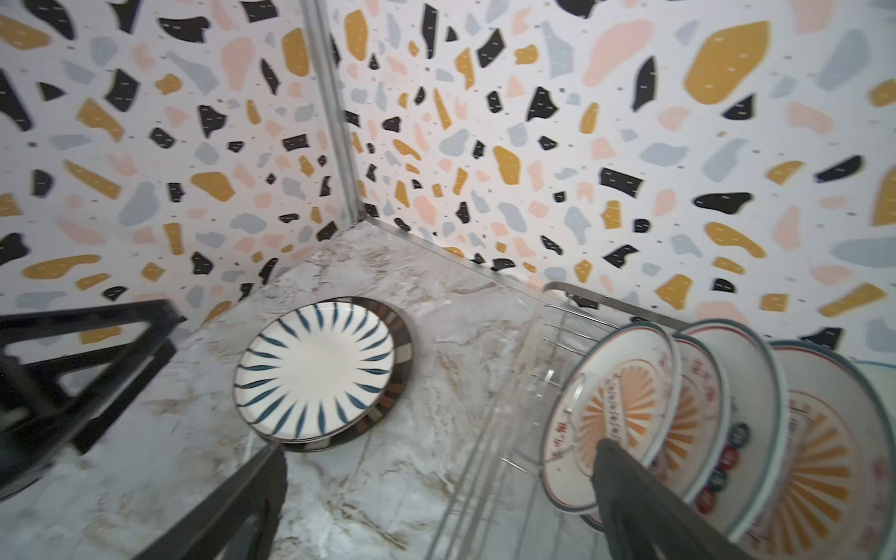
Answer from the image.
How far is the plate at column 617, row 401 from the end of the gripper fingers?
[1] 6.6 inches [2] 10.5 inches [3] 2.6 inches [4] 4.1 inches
2
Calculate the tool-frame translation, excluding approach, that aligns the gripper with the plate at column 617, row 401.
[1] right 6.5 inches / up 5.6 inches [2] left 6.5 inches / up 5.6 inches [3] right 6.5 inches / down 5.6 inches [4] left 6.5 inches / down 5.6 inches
3
